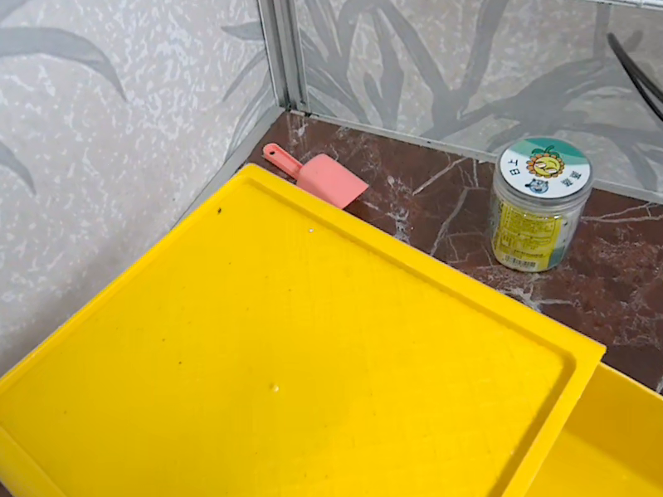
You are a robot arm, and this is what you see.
### For a two-finger grasp, how wide is the small labelled jar?
A: 14.5 cm B: 27.1 cm C: 7.7 cm
C

### What's the distance to the small labelled jar from the camera position?
A: 29.9 cm B: 48.7 cm
B

